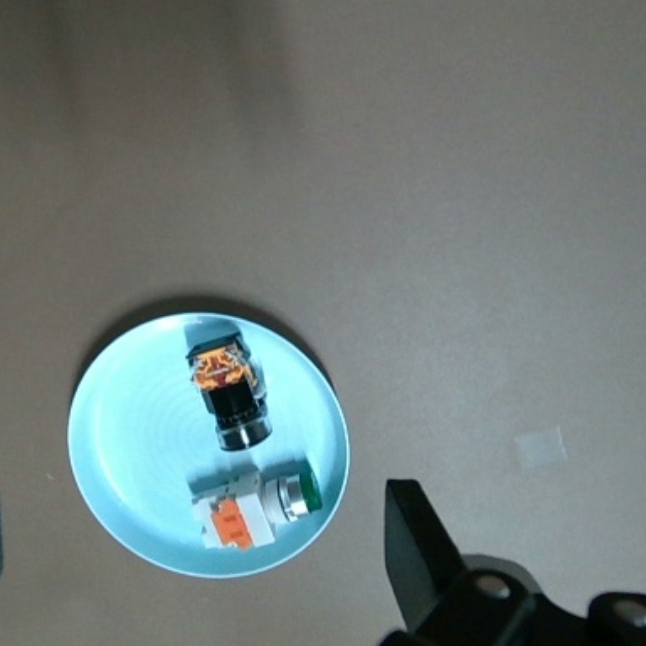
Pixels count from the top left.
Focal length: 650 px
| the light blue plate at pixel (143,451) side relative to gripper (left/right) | left |
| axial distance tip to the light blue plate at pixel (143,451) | 0.269 meters |
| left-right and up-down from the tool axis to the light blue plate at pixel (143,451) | left: 0.054 meters / down: 0.099 meters |
